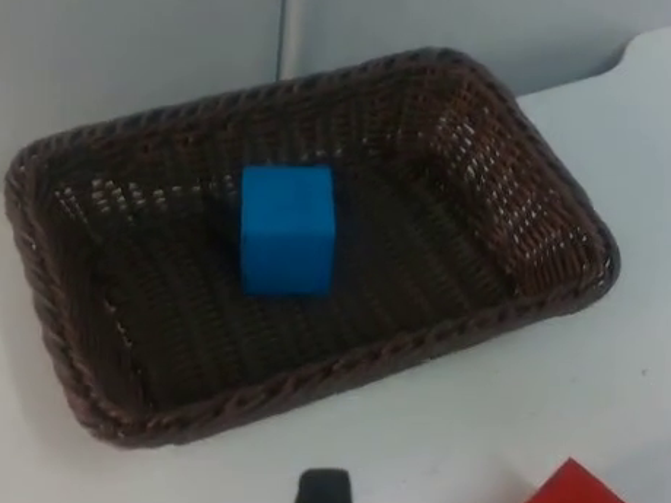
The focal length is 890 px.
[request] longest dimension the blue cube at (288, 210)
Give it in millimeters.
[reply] 70 mm
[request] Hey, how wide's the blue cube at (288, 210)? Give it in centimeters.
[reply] 4.8 cm
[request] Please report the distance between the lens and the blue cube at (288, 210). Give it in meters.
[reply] 0.467 m
